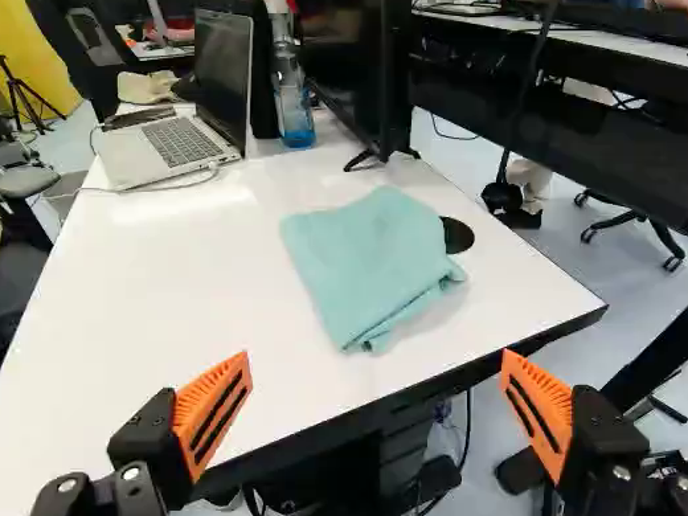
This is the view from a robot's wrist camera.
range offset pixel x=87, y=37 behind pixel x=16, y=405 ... 91 cm
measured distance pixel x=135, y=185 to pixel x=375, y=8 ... 47 cm
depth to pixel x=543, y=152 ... 51 cm
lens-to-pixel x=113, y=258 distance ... 43 cm
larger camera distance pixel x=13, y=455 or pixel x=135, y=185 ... pixel x=135, y=185
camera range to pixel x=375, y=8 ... 44 cm
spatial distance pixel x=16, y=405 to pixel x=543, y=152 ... 72 cm
